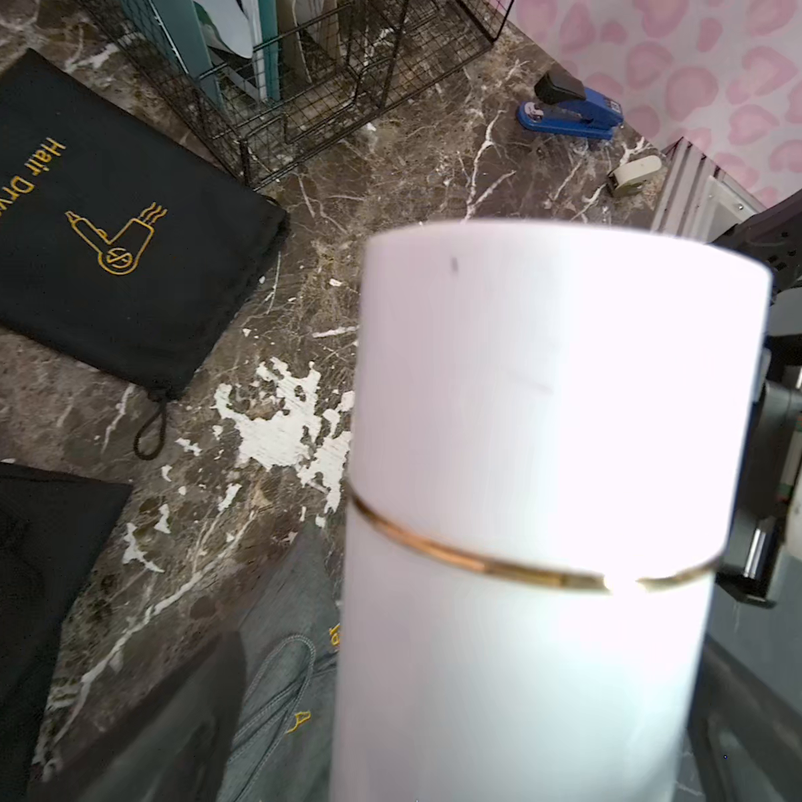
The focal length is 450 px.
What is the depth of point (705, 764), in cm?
8.0
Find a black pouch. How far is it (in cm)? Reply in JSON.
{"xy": [52, 215], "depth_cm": 36.8}
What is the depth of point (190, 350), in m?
0.38
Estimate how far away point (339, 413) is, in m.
0.42
